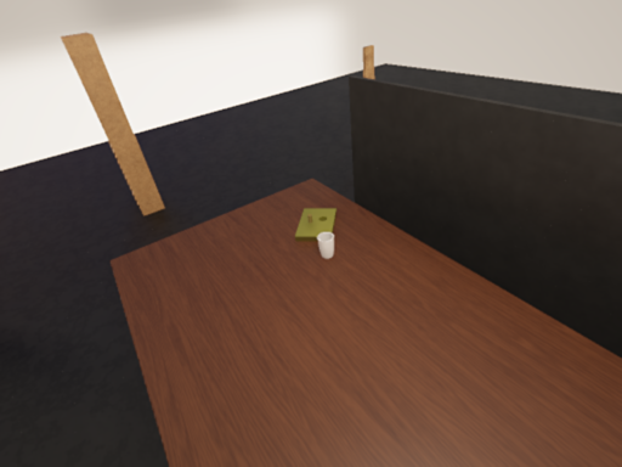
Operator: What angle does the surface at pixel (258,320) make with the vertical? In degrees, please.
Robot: Approx. 90°
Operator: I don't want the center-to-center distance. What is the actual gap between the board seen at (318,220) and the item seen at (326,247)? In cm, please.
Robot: Approx. 5 cm
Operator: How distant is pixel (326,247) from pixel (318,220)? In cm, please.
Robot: Approx. 20 cm
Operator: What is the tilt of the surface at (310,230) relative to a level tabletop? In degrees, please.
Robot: Approx. 1°
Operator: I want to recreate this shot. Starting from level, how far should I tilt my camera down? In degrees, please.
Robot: Approx. 35°
